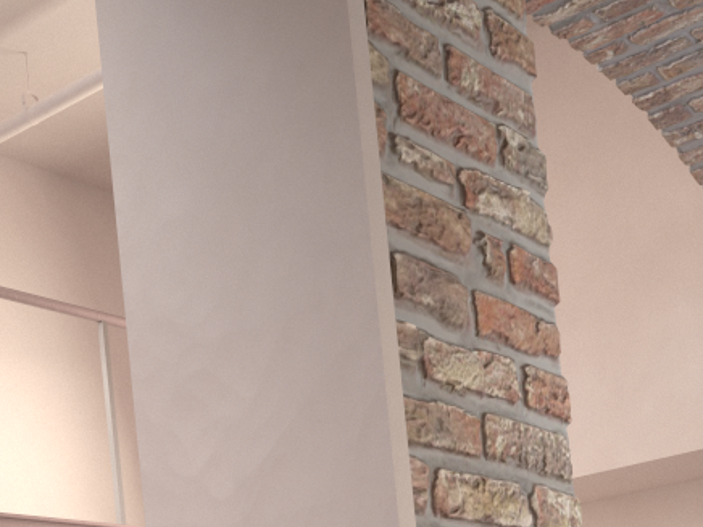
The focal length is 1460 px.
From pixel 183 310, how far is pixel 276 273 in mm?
151

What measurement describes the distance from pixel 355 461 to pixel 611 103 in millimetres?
5399

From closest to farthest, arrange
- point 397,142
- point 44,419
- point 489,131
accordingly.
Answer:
point 397,142
point 489,131
point 44,419

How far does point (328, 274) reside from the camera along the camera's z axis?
175 centimetres

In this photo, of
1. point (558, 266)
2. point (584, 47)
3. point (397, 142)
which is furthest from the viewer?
point (558, 266)

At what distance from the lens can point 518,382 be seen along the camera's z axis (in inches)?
76.2

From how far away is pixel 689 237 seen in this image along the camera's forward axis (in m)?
6.52

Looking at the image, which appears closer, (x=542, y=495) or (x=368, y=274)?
(x=368, y=274)

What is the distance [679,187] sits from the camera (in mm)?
6604

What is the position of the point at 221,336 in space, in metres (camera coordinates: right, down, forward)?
(-0.16, 0.08, 1.83)

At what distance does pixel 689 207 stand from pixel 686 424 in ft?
2.93

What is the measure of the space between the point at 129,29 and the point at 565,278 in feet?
16.3

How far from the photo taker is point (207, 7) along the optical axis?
195 centimetres

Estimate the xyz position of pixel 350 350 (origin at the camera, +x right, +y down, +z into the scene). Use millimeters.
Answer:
(0, 95, 1711)

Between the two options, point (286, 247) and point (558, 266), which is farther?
point (558, 266)

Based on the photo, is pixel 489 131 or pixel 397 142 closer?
pixel 397 142

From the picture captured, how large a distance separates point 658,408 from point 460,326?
15.6ft

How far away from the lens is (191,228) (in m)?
1.90

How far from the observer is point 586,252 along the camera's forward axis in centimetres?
680

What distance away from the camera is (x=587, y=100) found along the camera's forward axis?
697 centimetres

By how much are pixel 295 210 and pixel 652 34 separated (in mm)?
1666

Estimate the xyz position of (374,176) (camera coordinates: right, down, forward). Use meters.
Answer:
(0.03, -0.09, 1.77)

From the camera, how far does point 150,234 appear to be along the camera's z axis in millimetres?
1935
